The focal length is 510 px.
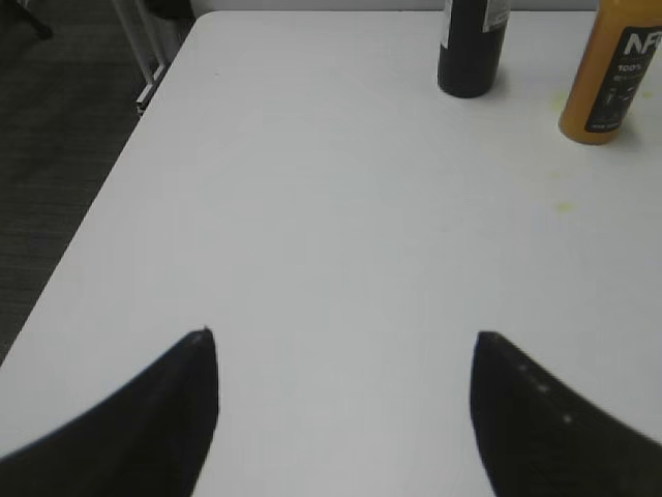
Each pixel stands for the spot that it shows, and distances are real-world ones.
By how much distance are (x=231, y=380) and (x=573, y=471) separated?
0.293 metres

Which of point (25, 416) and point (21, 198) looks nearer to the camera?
point (25, 416)

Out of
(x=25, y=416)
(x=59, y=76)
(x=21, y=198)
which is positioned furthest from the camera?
(x=59, y=76)

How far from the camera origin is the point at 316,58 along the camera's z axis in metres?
0.579

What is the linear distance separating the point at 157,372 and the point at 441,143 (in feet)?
1.381

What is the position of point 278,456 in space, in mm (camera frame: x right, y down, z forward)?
(-32, 135, 309)

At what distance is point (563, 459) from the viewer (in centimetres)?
7.6

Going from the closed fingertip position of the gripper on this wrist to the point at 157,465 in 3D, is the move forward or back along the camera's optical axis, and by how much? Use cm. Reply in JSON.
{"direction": "back", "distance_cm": 3.4}

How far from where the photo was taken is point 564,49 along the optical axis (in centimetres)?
56.6

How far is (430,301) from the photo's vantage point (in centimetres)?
37.0

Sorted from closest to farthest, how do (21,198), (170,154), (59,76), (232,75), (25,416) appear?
(25,416), (170,154), (232,75), (21,198), (59,76)

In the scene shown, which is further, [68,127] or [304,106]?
[68,127]

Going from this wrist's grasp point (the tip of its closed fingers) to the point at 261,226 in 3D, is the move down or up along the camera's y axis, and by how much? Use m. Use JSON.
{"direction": "up", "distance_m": 0.040}

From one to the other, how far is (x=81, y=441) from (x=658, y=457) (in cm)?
8.1

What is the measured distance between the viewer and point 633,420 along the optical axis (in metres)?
0.311

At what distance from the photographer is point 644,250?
1.283 ft

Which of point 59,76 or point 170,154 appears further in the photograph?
point 59,76

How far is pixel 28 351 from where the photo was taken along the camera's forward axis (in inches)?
14.24

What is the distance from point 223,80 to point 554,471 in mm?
545

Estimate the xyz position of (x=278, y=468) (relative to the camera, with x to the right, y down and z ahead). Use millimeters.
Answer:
(-31, 141, 304)

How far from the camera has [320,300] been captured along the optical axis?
375 millimetres

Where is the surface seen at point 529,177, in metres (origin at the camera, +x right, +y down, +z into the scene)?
(0.172, -0.047, 0.445)

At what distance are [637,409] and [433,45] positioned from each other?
1.392 feet

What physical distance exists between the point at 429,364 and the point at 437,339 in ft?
0.066

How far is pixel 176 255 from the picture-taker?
40.9 centimetres

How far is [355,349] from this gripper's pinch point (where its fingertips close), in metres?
0.235

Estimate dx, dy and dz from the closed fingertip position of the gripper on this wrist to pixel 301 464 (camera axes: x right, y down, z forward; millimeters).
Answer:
(-20, 103, 185)
